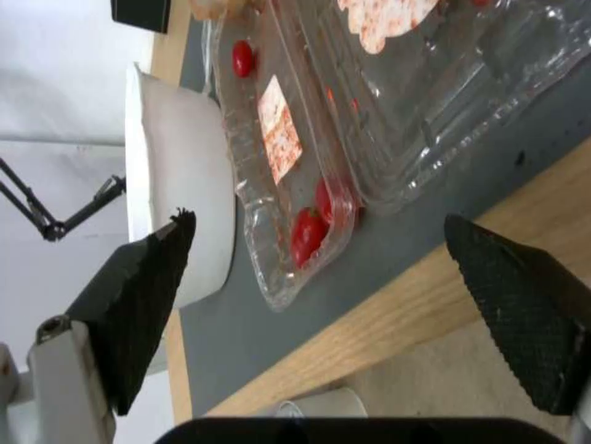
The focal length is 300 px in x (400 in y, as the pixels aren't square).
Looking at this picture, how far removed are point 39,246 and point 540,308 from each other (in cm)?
141.6

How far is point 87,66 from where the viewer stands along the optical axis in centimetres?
78.9

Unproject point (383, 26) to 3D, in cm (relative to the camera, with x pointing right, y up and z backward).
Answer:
(4.1, 7.0, -14.4)

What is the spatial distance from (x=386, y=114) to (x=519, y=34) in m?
0.061

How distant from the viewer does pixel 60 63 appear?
756mm

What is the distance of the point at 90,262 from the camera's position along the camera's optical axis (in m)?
1.152

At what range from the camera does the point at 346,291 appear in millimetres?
195

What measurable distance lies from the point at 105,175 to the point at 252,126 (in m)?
0.977

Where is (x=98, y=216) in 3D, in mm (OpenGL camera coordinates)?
(-785, 12, -1155)

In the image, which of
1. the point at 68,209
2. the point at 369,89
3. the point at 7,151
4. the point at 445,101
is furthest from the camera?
the point at 68,209

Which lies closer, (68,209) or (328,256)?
(328,256)

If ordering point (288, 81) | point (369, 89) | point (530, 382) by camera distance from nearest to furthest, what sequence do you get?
point (530, 382)
point (369, 89)
point (288, 81)

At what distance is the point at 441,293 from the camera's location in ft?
0.464

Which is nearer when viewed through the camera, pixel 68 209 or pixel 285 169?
pixel 285 169

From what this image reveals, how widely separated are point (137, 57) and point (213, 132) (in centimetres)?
65.5

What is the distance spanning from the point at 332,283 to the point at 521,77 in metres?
0.135

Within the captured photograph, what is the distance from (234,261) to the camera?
1.105 ft

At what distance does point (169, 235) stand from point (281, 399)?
20.8 centimetres

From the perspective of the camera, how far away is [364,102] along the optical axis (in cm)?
17.2

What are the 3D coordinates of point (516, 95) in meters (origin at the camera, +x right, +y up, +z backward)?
(0.082, 0.035, -0.112)

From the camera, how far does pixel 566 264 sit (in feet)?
0.336

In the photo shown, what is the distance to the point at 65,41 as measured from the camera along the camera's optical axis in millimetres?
725
